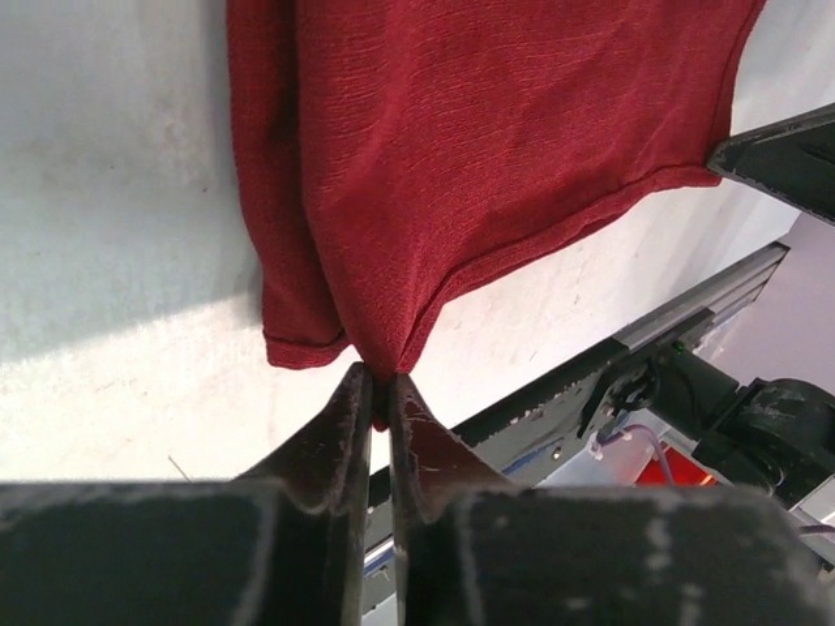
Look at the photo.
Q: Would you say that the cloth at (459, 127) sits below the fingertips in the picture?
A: no
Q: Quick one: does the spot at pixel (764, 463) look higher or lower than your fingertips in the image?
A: lower
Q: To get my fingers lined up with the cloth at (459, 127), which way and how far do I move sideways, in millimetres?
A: 23 millimetres to the right
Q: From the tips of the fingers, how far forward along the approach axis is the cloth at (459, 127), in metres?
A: approx. 0.063 metres
